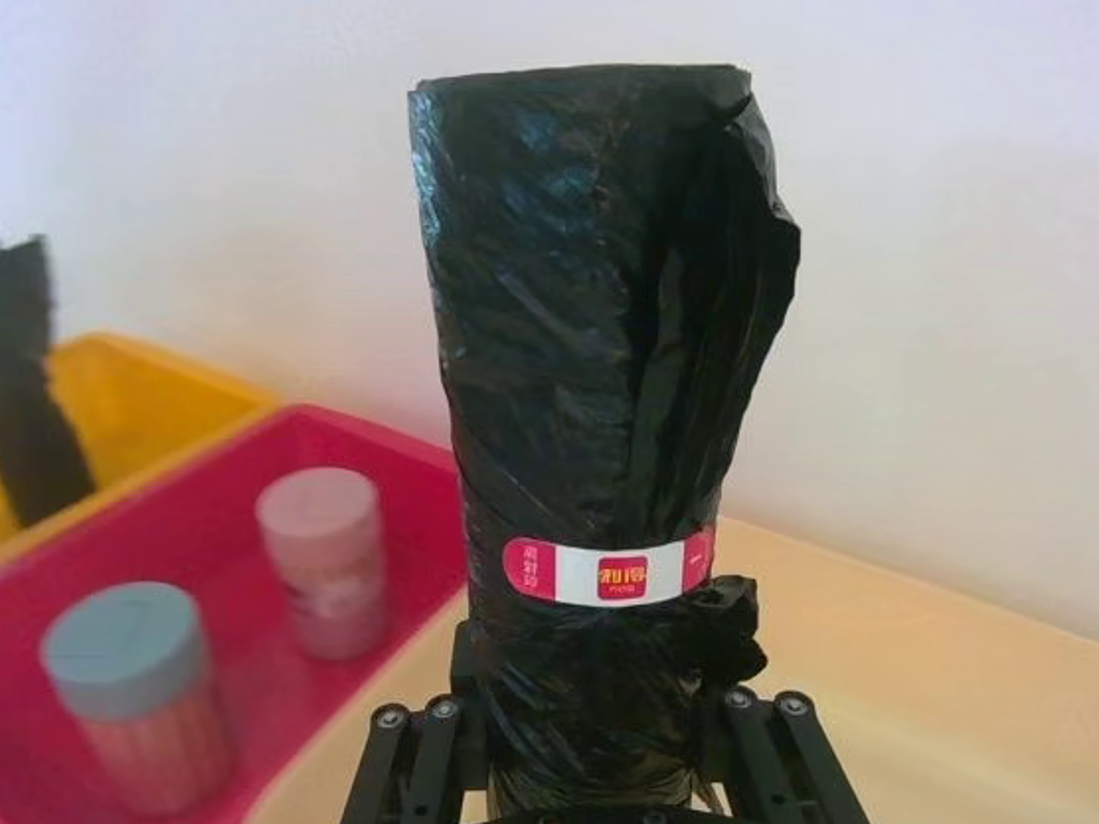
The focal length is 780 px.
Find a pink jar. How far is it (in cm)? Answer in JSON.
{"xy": [125, 659], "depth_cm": 26.6}
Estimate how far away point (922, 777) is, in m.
0.329
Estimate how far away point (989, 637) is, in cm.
30.8
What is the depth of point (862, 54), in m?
0.269
